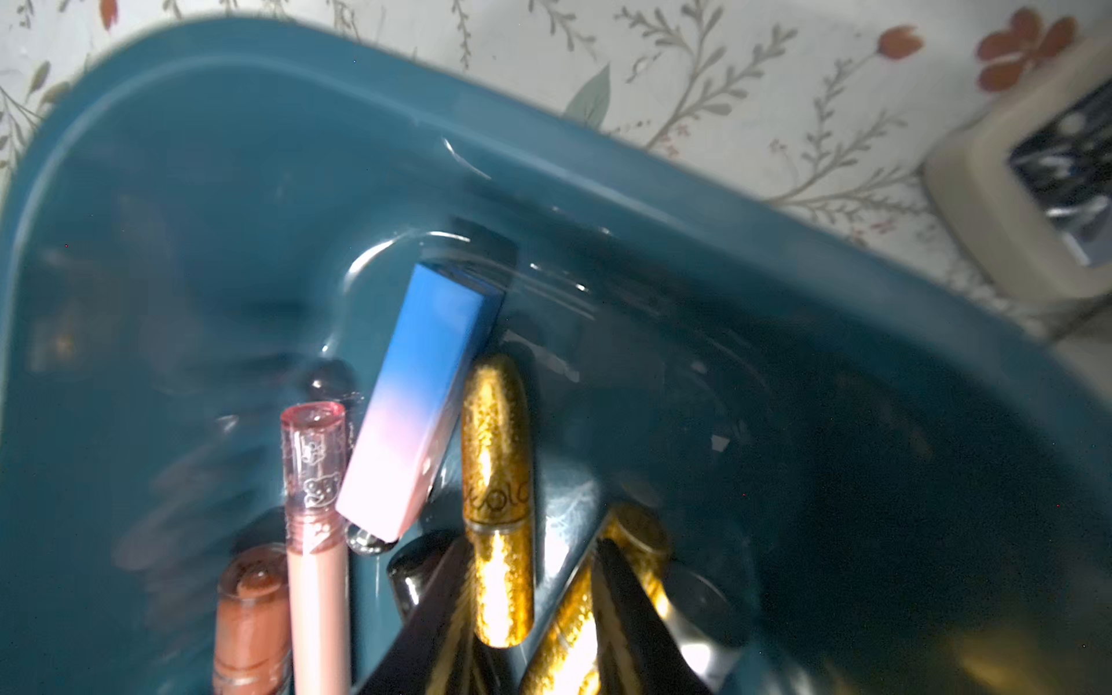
Operator: Could you tell me how long the gold lipstick near (x=496, y=416) is in the real world, in m?
Robot: 0.072
Operator: Measure the width of the gold lipstick near (x=496, y=416) from the image. (Unit: m)
Robot: 0.017
Operator: I want to know how far the gold lipstick near (x=496, y=416) is from the pink gloss near (x=314, y=428). (Unit: m)
Robot: 0.055
Operator: How far does the camera sit from the pink gloss near (x=314, y=428), in m?
Robot: 0.110
